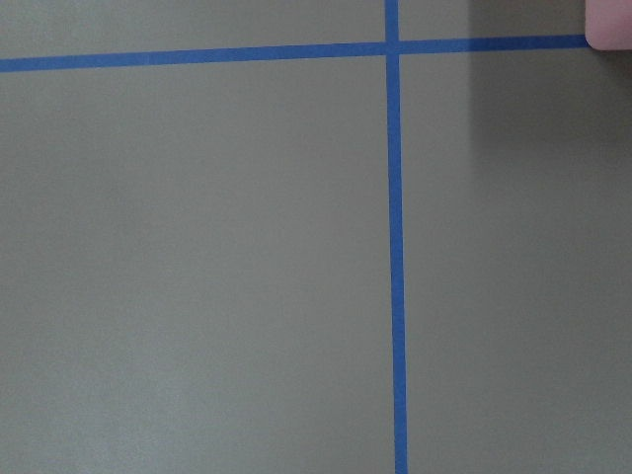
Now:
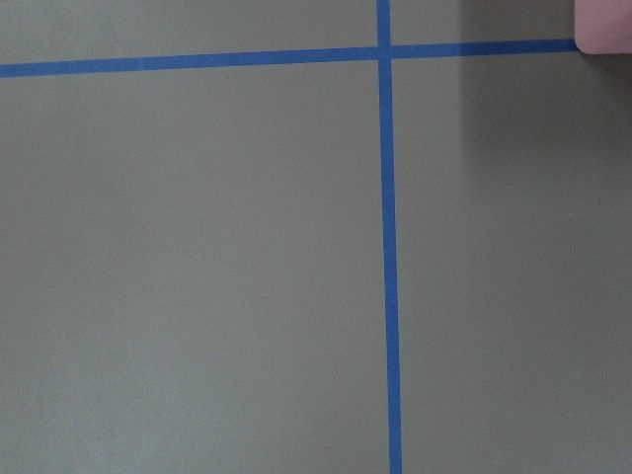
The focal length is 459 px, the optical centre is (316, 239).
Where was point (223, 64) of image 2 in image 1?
[229, 59]
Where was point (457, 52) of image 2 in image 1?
[465, 48]
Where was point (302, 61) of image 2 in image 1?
[309, 56]
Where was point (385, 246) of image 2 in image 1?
[392, 244]
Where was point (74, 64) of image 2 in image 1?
[78, 59]
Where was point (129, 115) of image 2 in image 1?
[134, 110]
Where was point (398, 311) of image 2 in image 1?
[404, 309]
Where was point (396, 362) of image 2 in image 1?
[402, 361]
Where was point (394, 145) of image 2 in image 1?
[401, 142]
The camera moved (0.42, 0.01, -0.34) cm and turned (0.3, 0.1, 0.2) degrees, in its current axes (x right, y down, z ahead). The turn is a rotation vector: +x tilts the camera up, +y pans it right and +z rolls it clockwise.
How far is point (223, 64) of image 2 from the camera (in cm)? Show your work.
In image 1: (229, 59)
Lens distortion: small
Corrected for the turn = (229, 59) rotated by (-0.3, -0.1, -0.2) degrees = (228, 62)
Parallax in x = 228 - 223 = 5 px, too small to triangulate
Depth ≈ 35.4 cm
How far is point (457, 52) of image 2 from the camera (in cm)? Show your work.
In image 1: (465, 48)
Lens distortion: small
Corrected for the turn = (465, 48) rotated by (-0.3, -0.1, -0.2) degrees = (463, 50)
Parallax in x = 463 - 457 = 6 px, too small to triangulate
Depth ≈ 34.9 cm
